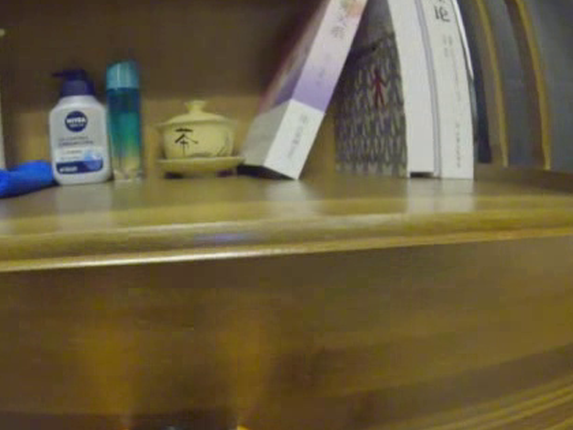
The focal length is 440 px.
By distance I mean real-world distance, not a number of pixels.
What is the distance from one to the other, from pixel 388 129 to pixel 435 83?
6.6cm

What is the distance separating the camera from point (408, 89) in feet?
1.13

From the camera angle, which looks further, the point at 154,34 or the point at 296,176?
the point at 154,34

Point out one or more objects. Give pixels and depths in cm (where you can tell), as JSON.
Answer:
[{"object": "countertop", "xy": [172, 225]}, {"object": "blue-capped bottle", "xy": [78, 127], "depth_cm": 39.9}, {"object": "lidded ceramic jar", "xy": [195, 135], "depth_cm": 39.1}]

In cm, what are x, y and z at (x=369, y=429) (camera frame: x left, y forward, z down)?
(-3.7, 15.3, 9.4)

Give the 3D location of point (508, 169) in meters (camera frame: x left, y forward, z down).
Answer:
(-0.186, 0.328, -0.047)

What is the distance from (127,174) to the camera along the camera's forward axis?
0.43 metres

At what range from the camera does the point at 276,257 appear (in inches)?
5.17

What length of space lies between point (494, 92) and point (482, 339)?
0.847ft

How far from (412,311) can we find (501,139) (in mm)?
252

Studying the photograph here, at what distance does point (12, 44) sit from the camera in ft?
1.30

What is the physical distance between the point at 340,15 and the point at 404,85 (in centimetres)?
8.3

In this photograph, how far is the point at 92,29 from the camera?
1.373 feet

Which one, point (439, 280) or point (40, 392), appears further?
point (439, 280)

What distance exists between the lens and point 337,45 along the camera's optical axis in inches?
13.05

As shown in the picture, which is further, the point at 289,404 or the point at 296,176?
the point at 296,176

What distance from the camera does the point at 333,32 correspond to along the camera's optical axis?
1.080ft

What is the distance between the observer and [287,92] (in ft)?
1.16
